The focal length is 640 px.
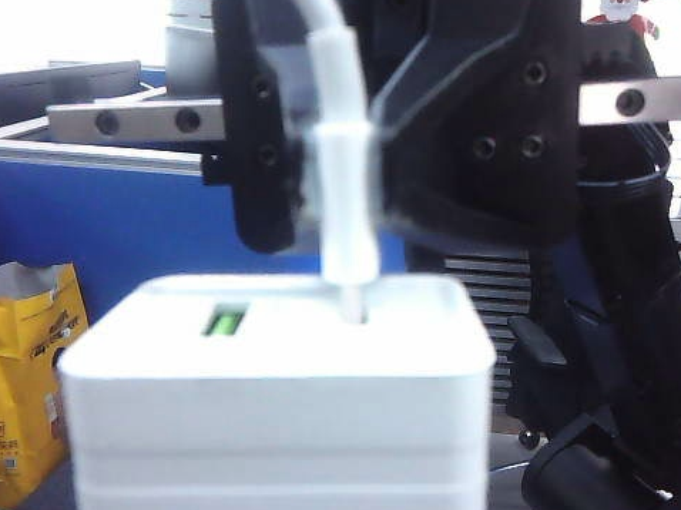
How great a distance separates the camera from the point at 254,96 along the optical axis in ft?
0.489

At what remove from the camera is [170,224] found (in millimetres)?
864

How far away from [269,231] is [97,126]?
0.181ft

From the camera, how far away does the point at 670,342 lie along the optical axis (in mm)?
298

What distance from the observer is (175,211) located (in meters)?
0.857

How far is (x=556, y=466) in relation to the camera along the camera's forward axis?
1.255ft

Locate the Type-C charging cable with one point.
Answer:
(341, 191)

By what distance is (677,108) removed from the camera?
0.465ft

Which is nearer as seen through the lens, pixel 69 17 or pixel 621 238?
pixel 621 238

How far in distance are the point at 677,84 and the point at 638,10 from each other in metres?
1.798

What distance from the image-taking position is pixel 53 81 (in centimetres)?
117.4

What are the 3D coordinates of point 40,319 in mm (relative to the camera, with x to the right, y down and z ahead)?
(-361, 78, 805)

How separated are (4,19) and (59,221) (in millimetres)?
1487

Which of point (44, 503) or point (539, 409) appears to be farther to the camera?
point (539, 409)

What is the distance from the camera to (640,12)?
1.670 m

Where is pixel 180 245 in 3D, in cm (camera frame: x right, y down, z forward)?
(-21.3, -1.3, 87.1)

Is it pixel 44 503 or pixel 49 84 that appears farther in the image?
pixel 49 84

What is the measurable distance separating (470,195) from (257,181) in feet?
0.167
